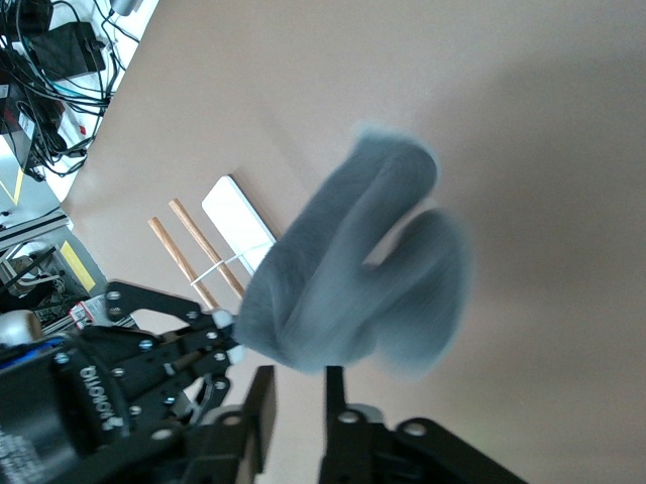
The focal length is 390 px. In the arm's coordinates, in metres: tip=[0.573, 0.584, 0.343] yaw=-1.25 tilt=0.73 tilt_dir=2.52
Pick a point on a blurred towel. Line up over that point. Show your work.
Blurred towel: pixel (354, 273)
Going straight down, the gripper lands at: (349, 333)
Gap right in the picture ≈ -0.005 m
Gap up in the picture ≈ 0.027 m
Picture right, in the arm's axes = (cos(yaw), sin(yaw)) = (cos(-1.25), sin(-1.25)) = (0.315, -0.949)
Picture up, in the arm's axes = (-sin(yaw), cos(yaw)) = (0.949, 0.315)
Move = gap right × picture right + gap up × picture up = -0.005 × (0.315, -0.949) + 0.027 × (0.949, 0.315) = (0.024, 0.013) m
New position = tip + move = (0.573, 0.584) + (0.024, 0.013) = (0.597, 0.597) m
Length of the move = √(0.024² + 0.013²) = 0.027 m
Lined up before moving (within 0.02 m)? 0.027 ≥ 0.02, so no
